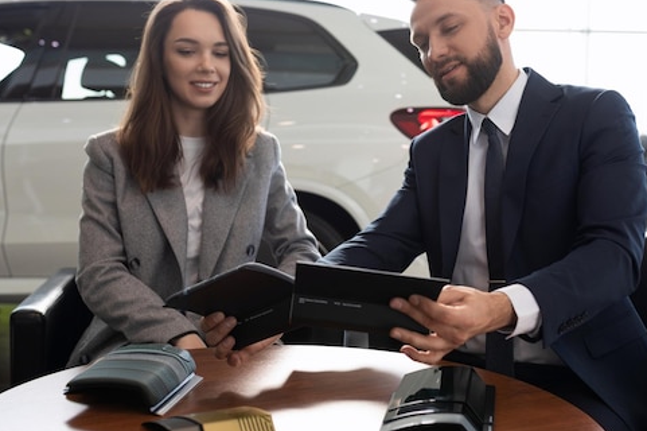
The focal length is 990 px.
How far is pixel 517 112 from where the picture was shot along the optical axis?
2.09 m

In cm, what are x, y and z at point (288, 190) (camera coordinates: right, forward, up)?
(-9, 265, 7)

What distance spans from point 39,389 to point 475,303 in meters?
0.73

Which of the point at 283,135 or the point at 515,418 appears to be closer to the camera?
the point at 515,418

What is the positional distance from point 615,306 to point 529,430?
24.0 inches

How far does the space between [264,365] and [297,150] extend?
2109mm

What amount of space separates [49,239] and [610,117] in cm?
254

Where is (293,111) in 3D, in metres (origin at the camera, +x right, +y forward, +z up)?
(-0.12, 3.90, 0.41)

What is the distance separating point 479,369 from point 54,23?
2.86 m

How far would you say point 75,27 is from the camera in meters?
4.02

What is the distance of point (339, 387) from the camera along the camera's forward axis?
5.43ft

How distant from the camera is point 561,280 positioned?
1.77m

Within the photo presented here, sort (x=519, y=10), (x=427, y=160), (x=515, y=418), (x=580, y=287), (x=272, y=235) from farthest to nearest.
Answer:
(x=519, y=10)
(x=272, y=235)
(x=427, y=160)
(x=580, y=287)
(x=515, y=418)

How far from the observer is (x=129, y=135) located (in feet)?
8.05

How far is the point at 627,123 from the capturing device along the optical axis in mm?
2000

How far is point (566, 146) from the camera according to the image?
2.00m

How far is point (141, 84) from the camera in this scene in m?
2.54

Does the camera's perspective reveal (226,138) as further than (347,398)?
Yes

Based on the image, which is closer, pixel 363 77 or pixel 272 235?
pixel 272 235

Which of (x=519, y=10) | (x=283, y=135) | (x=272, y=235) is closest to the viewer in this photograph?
(x=272, y=235)

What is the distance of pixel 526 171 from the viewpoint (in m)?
2.01

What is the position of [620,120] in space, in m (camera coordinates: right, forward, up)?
(0.60, 1.99, 0.19)

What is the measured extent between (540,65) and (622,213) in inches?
280
